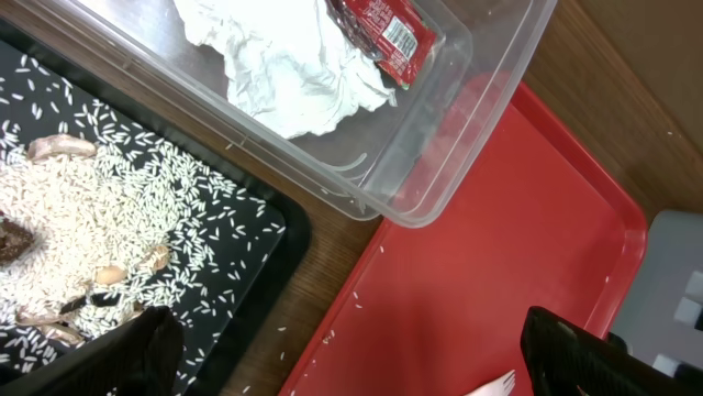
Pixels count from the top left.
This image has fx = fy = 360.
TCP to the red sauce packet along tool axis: 22 centimeters
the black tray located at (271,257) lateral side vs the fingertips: Left
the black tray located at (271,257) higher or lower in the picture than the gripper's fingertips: Higher
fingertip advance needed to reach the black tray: 15 centimeters
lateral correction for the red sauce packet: Right
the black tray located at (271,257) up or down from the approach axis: Down
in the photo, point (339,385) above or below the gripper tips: Below
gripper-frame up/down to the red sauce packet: Up by 8 centimeters
